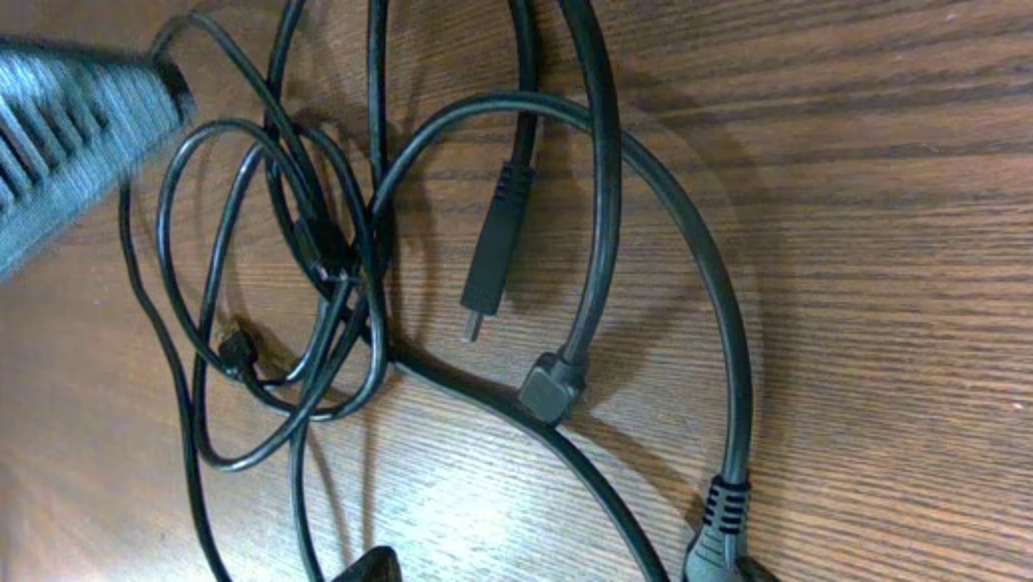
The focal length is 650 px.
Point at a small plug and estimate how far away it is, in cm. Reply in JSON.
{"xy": [498, 239], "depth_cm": 18.7}
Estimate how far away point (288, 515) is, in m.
0.30
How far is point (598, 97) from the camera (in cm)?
13.9
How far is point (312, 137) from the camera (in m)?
0.24
